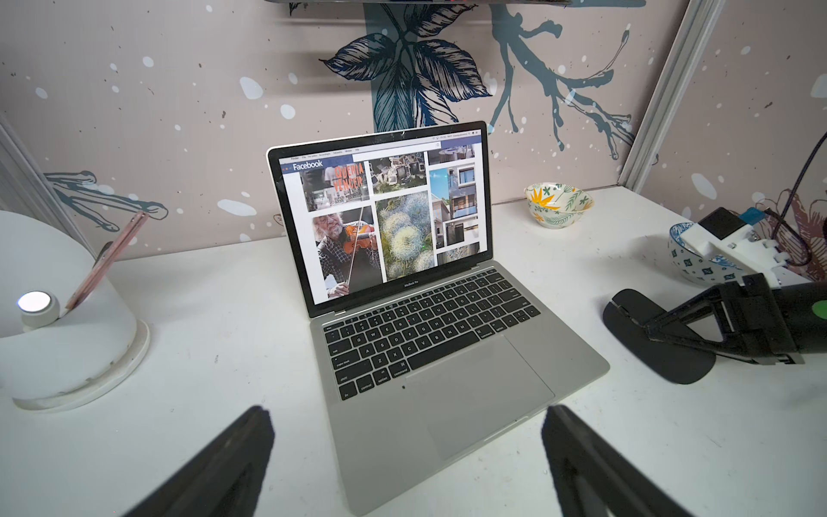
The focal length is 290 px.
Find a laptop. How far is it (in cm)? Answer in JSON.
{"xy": [446, 354], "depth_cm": 35.0}
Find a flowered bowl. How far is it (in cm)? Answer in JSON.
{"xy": [704, 272], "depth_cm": 41.3}
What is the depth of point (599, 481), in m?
0.07
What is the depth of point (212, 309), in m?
0.42
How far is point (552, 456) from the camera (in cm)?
9.2
